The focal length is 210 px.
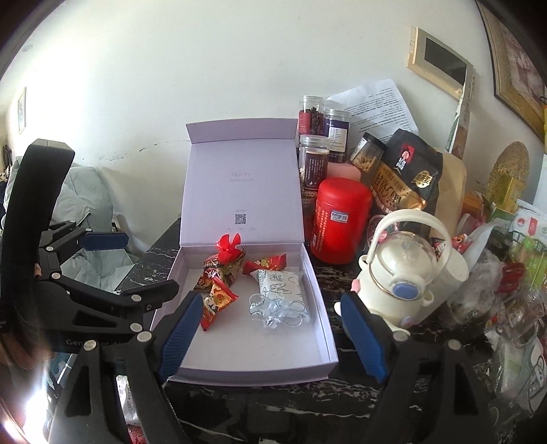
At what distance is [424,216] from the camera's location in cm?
16.8

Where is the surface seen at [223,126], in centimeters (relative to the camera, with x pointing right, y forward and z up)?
(-9.7, 37.2, 22.0)

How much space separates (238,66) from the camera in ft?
1.335

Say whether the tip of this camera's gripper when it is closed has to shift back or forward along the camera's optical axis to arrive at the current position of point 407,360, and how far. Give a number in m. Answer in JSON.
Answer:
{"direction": "back", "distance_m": 0.073}

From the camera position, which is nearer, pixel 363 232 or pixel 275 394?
pixel 275 394

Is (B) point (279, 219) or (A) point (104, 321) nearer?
(A) point (104, 321)

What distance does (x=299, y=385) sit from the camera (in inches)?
8.49

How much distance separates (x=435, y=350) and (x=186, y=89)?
27.14 inches

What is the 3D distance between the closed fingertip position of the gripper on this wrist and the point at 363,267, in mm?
157

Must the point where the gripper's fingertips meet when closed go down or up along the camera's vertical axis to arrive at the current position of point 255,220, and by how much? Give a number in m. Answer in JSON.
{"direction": "up", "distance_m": 0.064}

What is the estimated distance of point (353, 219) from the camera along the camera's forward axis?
344 mm

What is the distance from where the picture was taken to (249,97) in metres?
0.454

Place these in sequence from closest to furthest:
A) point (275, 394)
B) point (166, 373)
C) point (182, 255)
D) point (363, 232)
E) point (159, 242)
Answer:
point (166, 373), point (275, 394), point (182, 255), point (363, 232), point (159, 242)

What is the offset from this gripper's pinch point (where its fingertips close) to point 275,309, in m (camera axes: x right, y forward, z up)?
(0.004, 0.147, -0.064)

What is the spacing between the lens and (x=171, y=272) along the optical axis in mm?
301

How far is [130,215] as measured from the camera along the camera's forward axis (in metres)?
0.748

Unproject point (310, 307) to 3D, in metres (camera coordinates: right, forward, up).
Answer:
(0.059, 0.305, -0.109)

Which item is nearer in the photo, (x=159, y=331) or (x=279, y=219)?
(x=159, y=331)

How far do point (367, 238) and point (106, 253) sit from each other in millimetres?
927

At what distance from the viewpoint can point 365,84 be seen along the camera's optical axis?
372 millimetres

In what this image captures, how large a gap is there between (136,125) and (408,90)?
32.55 inches

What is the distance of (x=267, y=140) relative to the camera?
1.351ft

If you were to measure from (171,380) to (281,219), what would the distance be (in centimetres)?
31.6

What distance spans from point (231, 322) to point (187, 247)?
156mm

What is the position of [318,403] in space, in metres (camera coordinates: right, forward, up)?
(0.058, 0.193, -0.205)

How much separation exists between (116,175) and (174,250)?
53.9 centimetres

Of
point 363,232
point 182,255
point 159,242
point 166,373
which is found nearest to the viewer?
point 166,373
